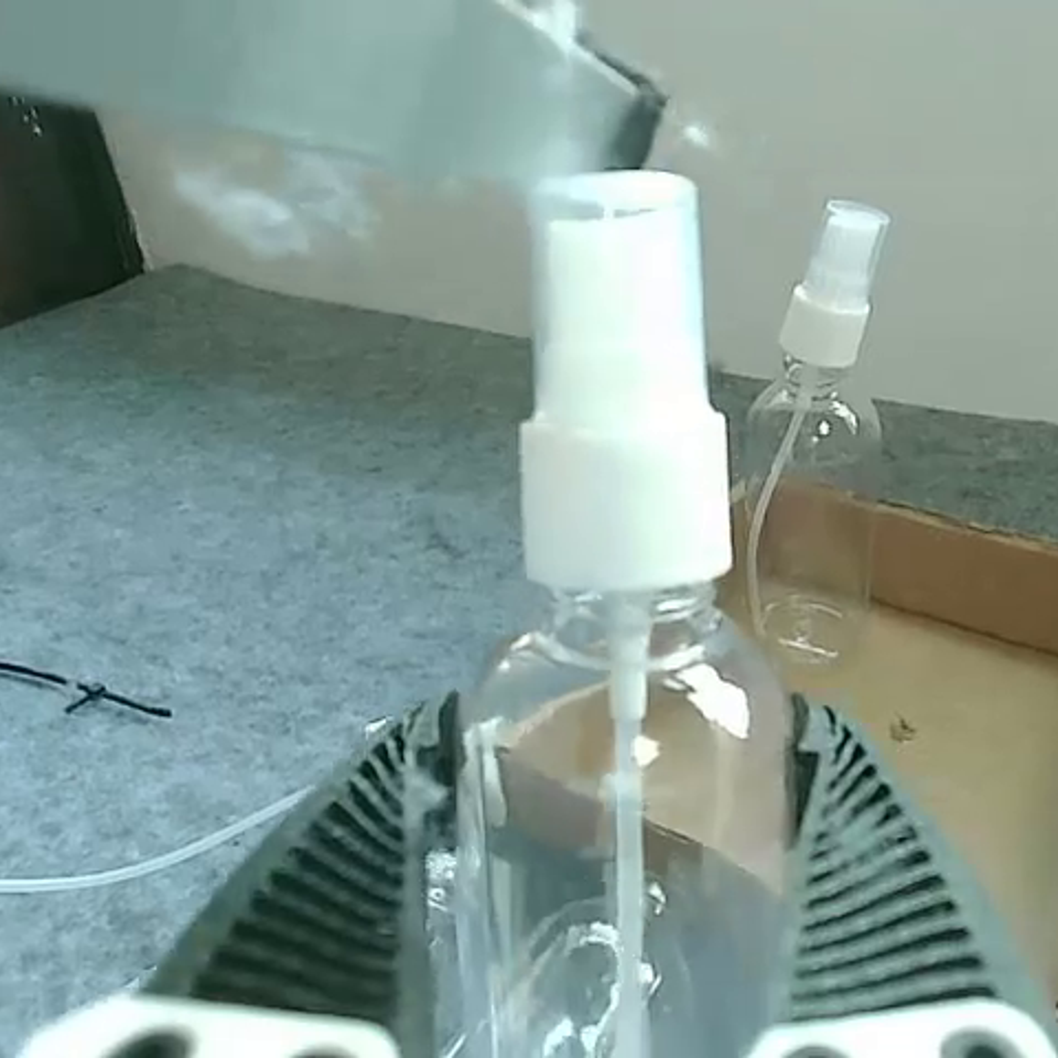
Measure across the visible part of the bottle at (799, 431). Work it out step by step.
Actual size: about 4.1 cm
Edges: (746, 430), (880, 434)
Size in pixels = sqrt((880 - 746)^2 + (434 - 430)^2) = 134 px
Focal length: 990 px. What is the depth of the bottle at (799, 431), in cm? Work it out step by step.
Distance from the camera = focal length * actual size / size in pixels = 990 * 4.1 / 134 = 30.3 cm
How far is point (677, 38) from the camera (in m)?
0.453
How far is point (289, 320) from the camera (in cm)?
62.2
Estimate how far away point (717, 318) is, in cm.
51.8
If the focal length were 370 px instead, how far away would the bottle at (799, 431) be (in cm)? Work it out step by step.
Distance from the camera = focal length * actual size / size in pixels = 370 * 4.1 / 134 = 11.3 cm
